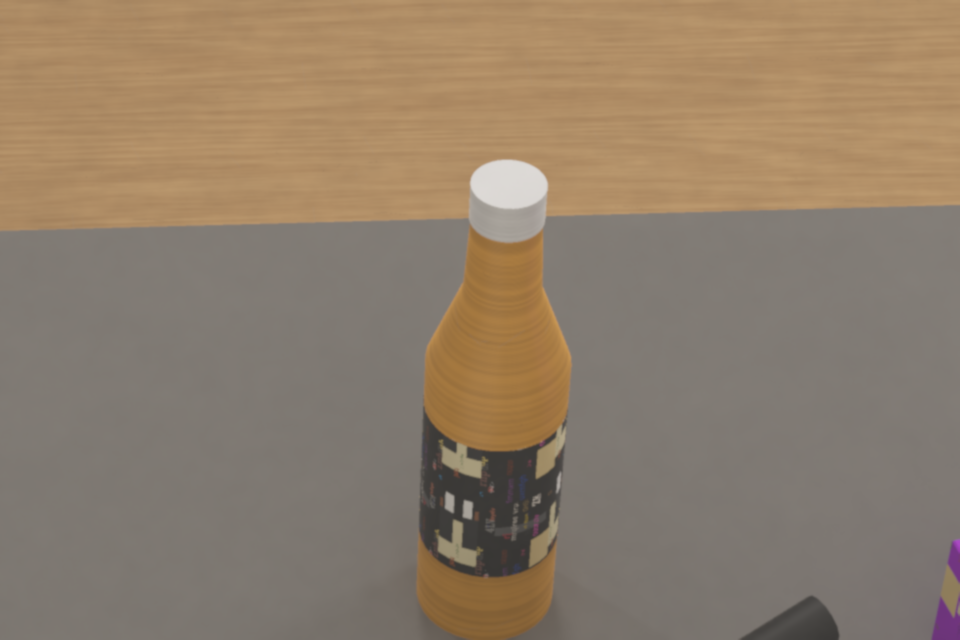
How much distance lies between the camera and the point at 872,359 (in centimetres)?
142.9

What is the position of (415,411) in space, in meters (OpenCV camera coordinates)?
(-0.030, 0.043, 1.389)

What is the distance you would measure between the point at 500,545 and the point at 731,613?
122 mm

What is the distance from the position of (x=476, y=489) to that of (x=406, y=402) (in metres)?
0.177

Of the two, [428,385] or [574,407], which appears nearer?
[428,385]

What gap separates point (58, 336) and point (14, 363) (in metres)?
0.027

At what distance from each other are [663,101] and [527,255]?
1.428 m

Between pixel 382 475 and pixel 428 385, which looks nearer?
pixel 428 385

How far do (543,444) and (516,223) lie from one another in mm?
112

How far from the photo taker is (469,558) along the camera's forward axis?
1251 millimetres

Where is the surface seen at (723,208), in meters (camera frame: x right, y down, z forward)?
(0.203, -0.093, 2.467)

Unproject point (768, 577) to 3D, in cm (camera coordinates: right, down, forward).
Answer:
(12.8, 11.5, 131.9)

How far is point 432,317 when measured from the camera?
1.439 metres

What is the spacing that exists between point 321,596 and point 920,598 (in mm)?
265

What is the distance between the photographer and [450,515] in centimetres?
124.0

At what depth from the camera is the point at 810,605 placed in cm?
120.5

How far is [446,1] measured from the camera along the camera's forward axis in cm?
267.0

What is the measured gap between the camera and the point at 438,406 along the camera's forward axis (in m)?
1.207

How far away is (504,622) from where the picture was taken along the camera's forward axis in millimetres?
1278

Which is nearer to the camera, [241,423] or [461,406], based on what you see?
[461,406]

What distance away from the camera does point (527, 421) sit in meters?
1.200
